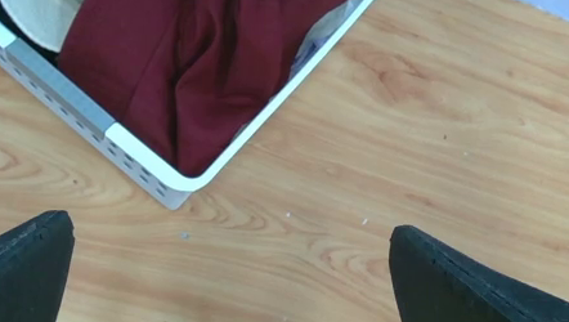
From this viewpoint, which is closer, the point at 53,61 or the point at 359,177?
the point at 53,61

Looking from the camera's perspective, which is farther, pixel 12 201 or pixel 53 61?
pixel 12 201

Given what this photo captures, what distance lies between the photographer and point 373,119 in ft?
1.611

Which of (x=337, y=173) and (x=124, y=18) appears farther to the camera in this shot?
(x=337, y=173)

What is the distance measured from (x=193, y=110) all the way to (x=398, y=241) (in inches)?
8.57

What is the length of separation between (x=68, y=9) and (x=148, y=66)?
84mm

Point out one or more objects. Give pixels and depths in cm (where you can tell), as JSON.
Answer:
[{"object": "maroon hat", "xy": [218, 4], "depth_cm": 32.1}, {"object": "basket", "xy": [161, 178]}]

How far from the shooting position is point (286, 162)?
447 millimetres

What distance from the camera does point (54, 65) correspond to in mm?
330

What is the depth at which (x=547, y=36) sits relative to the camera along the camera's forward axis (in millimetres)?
603

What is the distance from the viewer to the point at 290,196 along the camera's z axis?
437mm

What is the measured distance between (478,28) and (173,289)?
1.307ft

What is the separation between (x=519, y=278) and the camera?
0.481 meters

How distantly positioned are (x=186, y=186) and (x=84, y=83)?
0.089 m

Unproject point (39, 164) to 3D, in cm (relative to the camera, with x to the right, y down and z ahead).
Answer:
(-17.5, 0.2, 38.0)

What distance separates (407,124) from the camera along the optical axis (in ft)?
1.643

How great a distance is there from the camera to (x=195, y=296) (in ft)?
1.260

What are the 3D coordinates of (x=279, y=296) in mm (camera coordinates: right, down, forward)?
(-4, 99, 405)
